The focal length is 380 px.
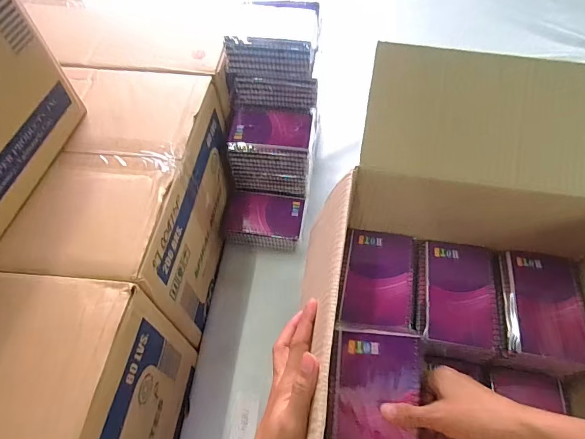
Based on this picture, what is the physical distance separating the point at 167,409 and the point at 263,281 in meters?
0.244

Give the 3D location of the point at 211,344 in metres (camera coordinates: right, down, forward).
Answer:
(-0.129, 0.201, 0.605)

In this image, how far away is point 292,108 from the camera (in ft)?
2.137

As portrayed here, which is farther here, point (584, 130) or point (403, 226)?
point (403, 226)

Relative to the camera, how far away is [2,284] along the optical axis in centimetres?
39.5

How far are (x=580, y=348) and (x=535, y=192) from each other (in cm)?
18.8

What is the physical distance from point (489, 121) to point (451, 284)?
19.5 cm

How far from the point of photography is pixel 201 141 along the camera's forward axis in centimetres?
54.3

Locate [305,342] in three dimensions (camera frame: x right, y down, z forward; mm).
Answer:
(12, 113, 345)

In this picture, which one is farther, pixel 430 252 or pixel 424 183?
pixel 430 252

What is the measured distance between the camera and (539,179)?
385mm

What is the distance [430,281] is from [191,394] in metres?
0.384

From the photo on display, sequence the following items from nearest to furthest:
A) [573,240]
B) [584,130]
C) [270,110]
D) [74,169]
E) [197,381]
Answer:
[584,130] < [573,240] < [74,169] < [197,381] < [270,110]

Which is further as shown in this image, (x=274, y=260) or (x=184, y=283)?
(x=274, y=260)

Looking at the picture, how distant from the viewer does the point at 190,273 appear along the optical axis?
53.9 centimetres

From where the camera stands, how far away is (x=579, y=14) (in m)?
1.186

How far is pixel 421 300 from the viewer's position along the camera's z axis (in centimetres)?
45.2

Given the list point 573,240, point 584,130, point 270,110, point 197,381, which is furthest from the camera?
point 270,110

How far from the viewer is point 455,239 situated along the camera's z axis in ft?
1.566

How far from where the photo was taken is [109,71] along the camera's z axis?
590mm

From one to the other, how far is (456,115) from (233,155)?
0.355 m

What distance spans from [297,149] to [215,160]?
0.133m

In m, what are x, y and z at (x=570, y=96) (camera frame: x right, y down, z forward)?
(0.291, -0.128, 0.387)
